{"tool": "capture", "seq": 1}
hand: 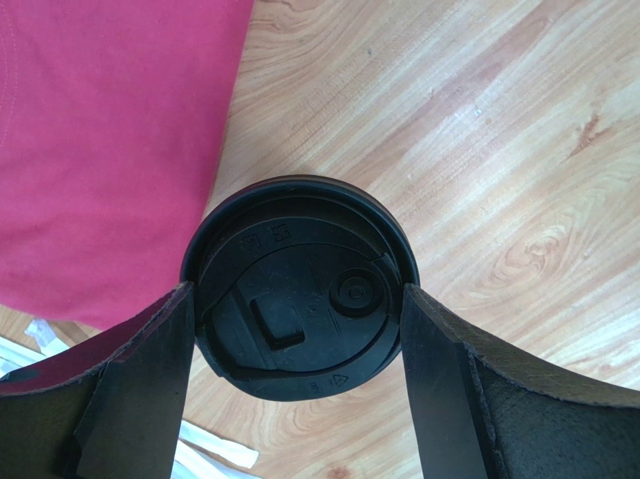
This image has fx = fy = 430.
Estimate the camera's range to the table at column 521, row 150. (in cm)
23.6
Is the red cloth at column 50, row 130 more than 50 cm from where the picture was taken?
no
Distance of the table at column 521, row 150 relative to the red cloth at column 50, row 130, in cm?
24.7
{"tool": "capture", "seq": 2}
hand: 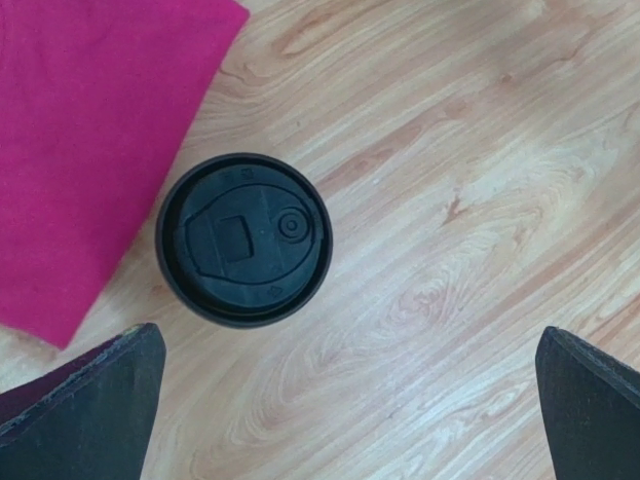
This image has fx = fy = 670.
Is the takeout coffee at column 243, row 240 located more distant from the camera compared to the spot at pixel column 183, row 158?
no
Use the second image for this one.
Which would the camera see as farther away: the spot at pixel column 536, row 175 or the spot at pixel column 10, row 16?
spot at pixel column 536, row 175
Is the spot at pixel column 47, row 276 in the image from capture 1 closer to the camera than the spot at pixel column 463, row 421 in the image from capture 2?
yes
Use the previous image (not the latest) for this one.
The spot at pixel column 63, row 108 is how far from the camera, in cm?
21.2
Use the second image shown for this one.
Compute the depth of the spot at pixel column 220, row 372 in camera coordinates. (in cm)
41.8
